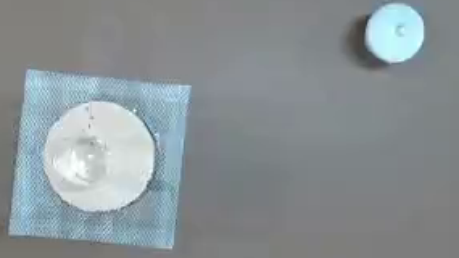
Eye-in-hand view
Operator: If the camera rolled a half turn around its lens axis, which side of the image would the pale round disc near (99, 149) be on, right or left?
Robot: Right.
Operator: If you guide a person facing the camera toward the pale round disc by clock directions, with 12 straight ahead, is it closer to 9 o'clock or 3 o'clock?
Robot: 3 o'clock.
